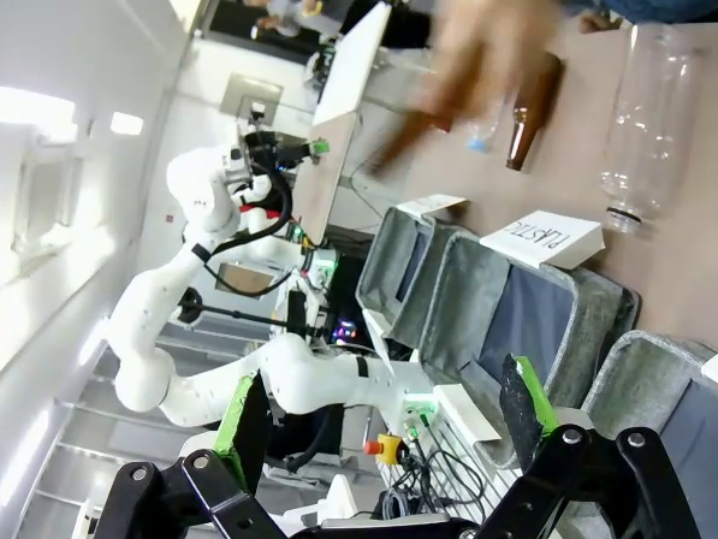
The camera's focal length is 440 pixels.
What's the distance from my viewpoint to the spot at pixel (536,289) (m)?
about 0.56 m
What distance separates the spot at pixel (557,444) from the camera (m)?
about 0.09 m
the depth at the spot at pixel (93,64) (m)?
about 2.76 m
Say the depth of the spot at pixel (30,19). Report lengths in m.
about 1.77 m
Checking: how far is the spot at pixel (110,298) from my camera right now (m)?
about 4.25 m
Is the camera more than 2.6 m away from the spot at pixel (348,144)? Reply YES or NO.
NO
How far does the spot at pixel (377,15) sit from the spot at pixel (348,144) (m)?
about 0.65 m
